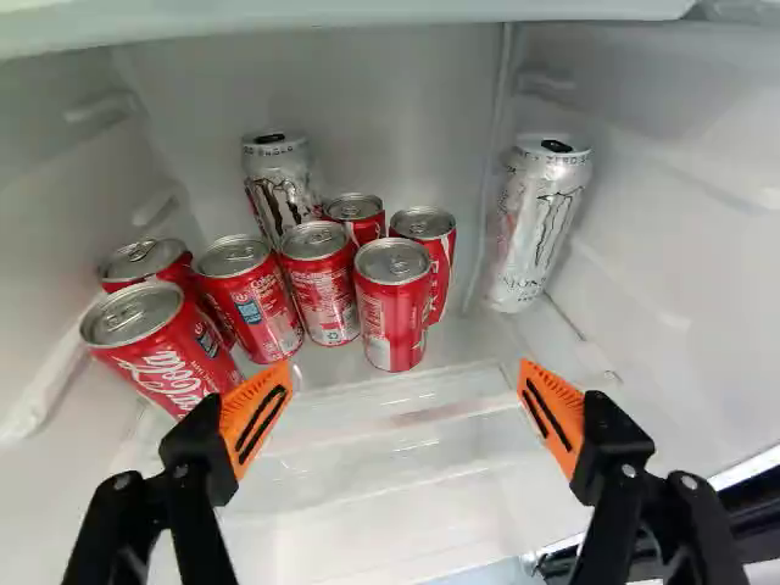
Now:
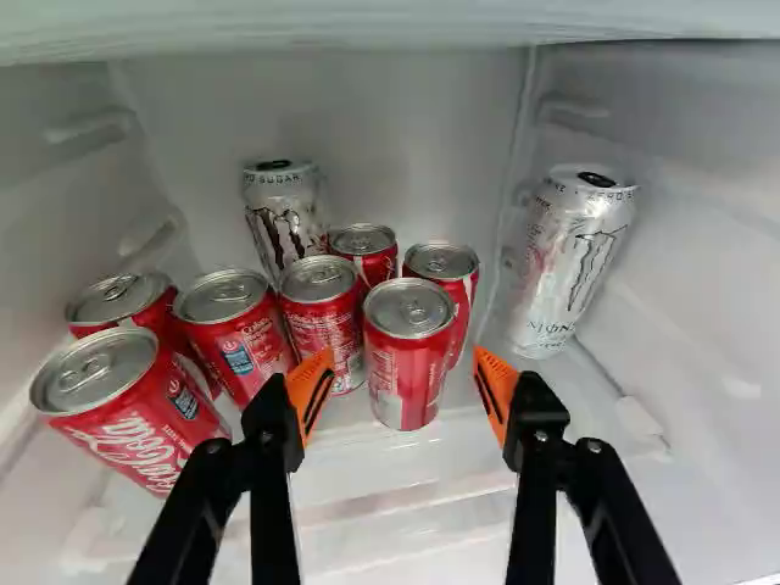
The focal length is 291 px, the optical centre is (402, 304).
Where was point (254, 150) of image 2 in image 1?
[250, 126]
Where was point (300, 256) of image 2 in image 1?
[297, 222]
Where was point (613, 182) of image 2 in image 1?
[571, 147]
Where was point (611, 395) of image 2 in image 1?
[574, 341]
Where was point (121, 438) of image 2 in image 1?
[158, 368]
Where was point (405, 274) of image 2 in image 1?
[391, 235]
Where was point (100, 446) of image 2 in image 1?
[141, 375]
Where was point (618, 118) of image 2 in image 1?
[581, 89]
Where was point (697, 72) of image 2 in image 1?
[642, 46]
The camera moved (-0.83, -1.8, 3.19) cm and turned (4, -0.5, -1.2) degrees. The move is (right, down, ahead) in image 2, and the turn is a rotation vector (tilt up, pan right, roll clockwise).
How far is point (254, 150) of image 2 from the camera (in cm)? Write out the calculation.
In image 1: (250, 126)
Lens distortion: small
Without the rotation = (250, 126) rotated by (-4, 0.5, 1.2) degrees = (262, 151)
Shift in x = 262 - 254 = 8 px, too small to triangulate
Depth by eye ≈ 28.9 cm
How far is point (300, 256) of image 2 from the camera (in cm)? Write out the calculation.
In image 1: (297, 222)
Lens distortion: small
Without the rotation = (297, 222) rotated by (-4, 0.5, 1.2) degrees = (303, 242)
Shift in y = 242 - 256 = -14 px
Pixels from centre = 242 - 304 = -62 px
Depth = (focal length · move down - pixels from centre · move ahead) / shift = (291 · (-1.8) - (-62) · 3.19) / (-14) = (-523.8 - (-197.78)) / (-14) = -326.02 / (-14) = 23.3 cm
